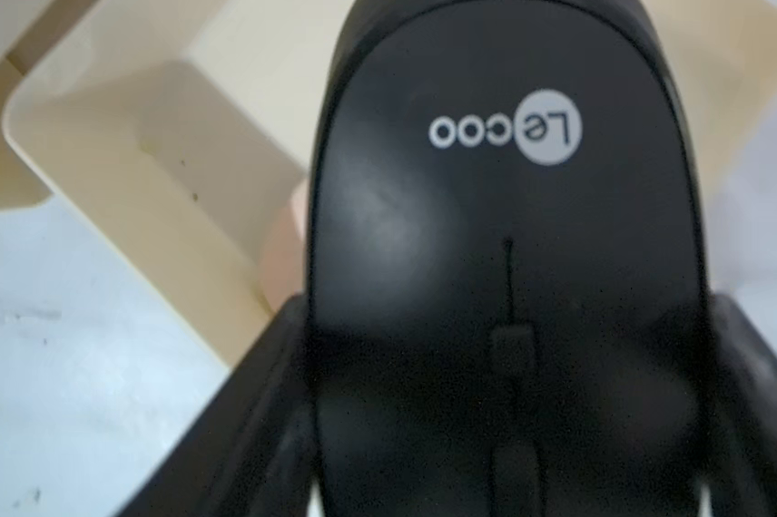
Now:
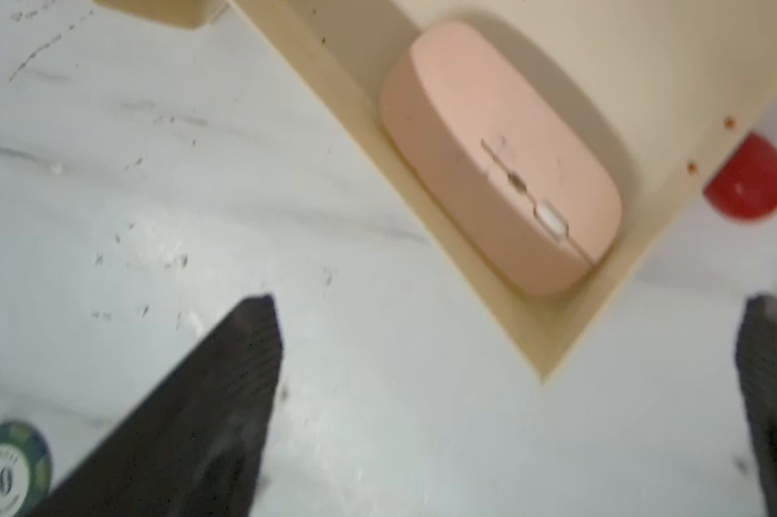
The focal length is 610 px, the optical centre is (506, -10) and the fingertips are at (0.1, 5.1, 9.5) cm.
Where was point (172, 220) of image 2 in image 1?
[20, 444]
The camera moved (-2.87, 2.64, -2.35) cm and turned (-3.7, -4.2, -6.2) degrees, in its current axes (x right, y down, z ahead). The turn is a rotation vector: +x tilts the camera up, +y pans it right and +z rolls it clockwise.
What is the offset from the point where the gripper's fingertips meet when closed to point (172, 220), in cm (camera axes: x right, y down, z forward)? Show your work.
Same point in image 1: (20, 444)
Lens distortion: small
With the camera's turn undone = (20, 444) rotated by (3.7, 4.2, 6.2) degrees = (67, 317)
Shift in x = 67 - 172 = -105 px
Pixels from centre = 67 - 506 = -439 px
Depth = (focal length * move right - pixels from centre * move ahead) / shift = (610 * (-2.87) - (-439) * (-2.35)) / (-105) = (-1750.7 - 1031.65) / (-105) = -2782.35 / (-105) = 26.5 cm
Right of the camera: about -14.5 cm
Down from the camera: about 9.4 cm
From the fingertips = (right, down, depth) - fingertips = (-14.5, 9.4, 26.5) - (0.1, 5.1, 9.5) = (-14.6, 4.3, 17.0) cm
Between the fingers? no
